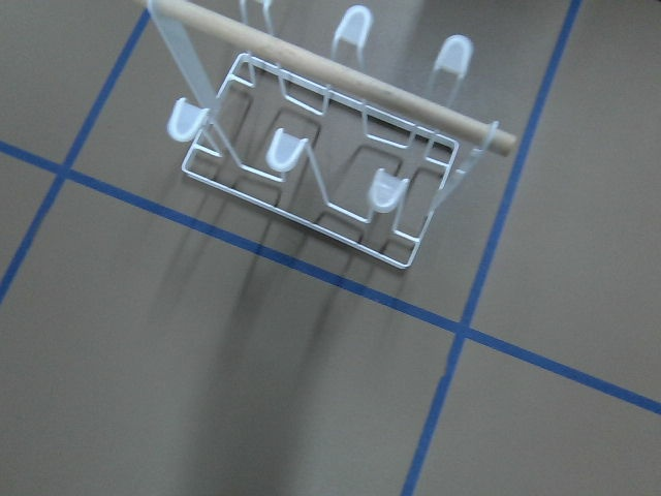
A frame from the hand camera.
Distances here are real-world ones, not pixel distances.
1. how far apart the spot at column 607, row 415 and the spot at column 466, row 21
Tell me briefly.
approx 40.0 cm
2. how far apart the spot at column 572, row 392 and the spot at column 567, row 380
Tell me briefly.
approx 1.1 cm
3. how far apart the spot at column 85, row 272 and the spot at column 513, row 416
Tell me briefly.
approx 40.6 cm
